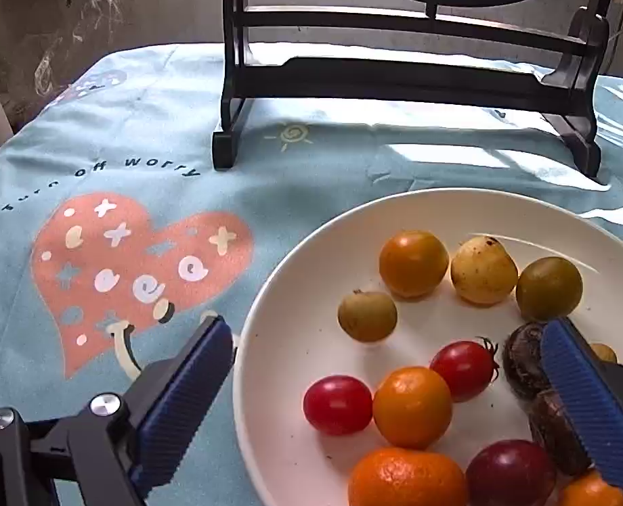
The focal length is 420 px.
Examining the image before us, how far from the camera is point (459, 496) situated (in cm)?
12.9

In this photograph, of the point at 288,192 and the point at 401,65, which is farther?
the point at 401,65

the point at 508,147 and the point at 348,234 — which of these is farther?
the point at 508,147

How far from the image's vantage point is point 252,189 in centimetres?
29.8

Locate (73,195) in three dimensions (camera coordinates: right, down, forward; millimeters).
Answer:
(-189, -38, 286)

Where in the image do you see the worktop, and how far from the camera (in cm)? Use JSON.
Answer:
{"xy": [47, 155], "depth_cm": 32.6}

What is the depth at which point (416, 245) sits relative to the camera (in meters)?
0.221

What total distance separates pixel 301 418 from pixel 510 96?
13.75 inches

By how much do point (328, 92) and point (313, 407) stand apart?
0.281m

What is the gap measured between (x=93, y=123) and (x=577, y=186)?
1.553 feet

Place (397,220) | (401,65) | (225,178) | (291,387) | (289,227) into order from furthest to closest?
1. (401,65)
2. (225,178)
3. (289,227)
4. (397,220)
5. (291,387)

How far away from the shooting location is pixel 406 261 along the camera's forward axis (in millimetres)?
221

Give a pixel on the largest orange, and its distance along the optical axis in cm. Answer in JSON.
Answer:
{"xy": [407, 494], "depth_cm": 12.6}

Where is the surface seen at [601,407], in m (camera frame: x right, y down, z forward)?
(0.060, 0.036, 0.070)

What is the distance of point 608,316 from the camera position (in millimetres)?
211

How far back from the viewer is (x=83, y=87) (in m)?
0.432

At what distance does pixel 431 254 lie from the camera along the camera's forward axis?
0.724 feet

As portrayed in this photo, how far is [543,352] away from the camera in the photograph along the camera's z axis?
10.5 centimetres

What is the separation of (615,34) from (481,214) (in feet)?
3.261
